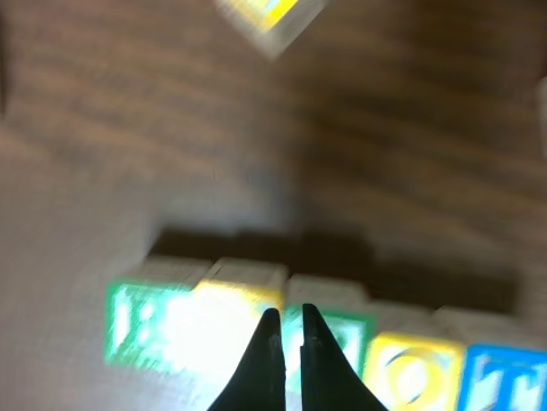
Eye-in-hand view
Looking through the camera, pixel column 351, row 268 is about 149mm away.
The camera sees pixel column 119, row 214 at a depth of 155mm.
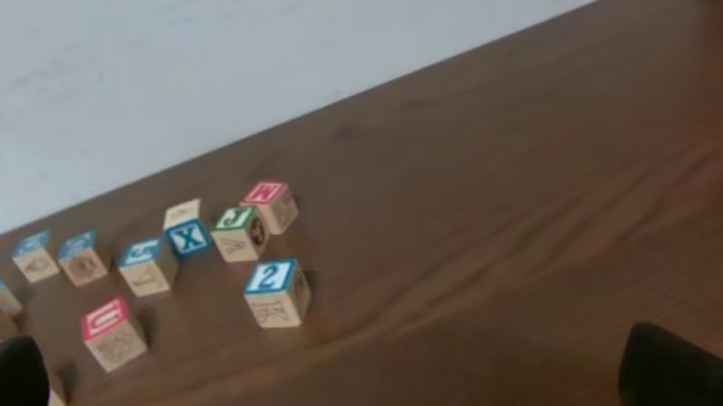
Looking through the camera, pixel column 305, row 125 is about 597mm away.
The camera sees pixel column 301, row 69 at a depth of 595mm.
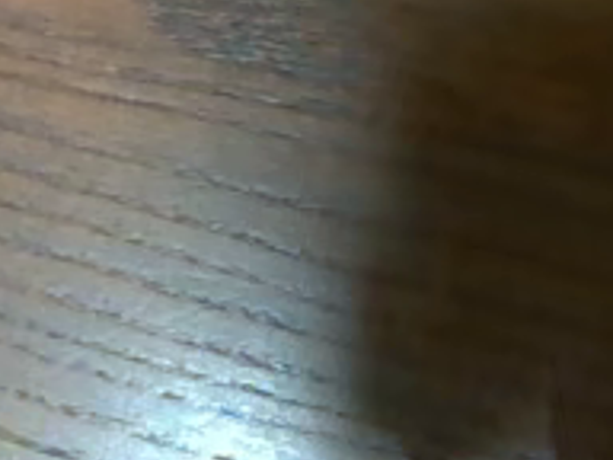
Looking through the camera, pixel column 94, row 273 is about 116mm away.
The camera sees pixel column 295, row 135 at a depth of 110mm.
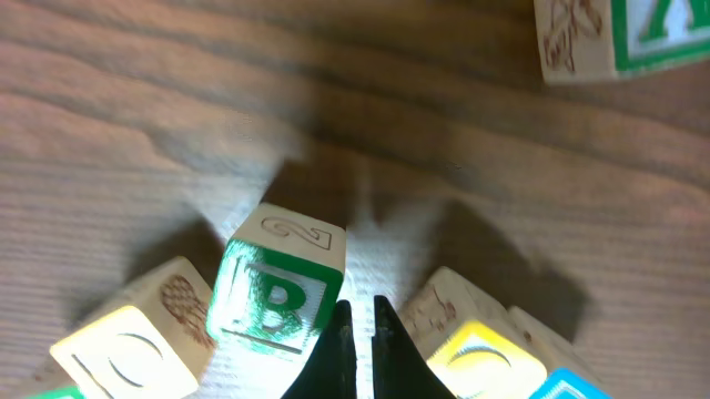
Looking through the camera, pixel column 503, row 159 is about 112mm away.
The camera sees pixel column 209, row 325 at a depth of 94mm.
